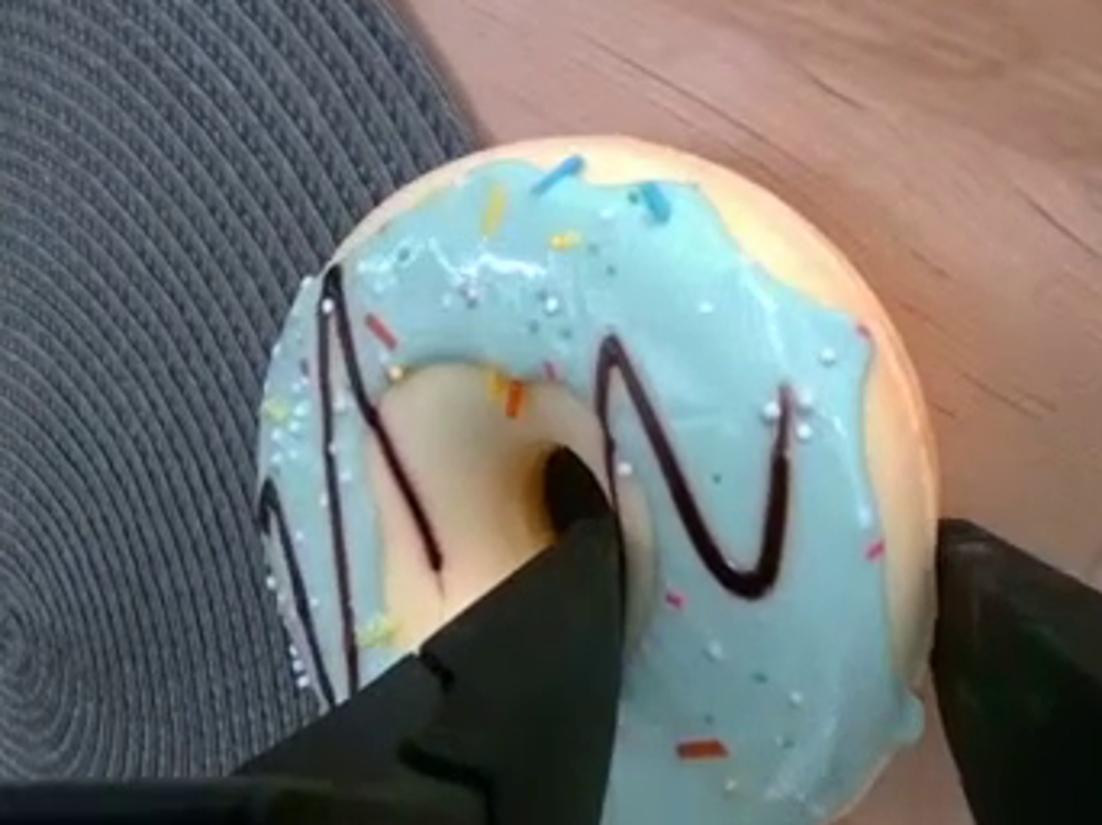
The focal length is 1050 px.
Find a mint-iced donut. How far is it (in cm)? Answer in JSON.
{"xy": [584, 301], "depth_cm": 10.0}
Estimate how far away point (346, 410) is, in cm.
11.6
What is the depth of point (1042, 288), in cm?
10.5
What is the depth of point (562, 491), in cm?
11.9
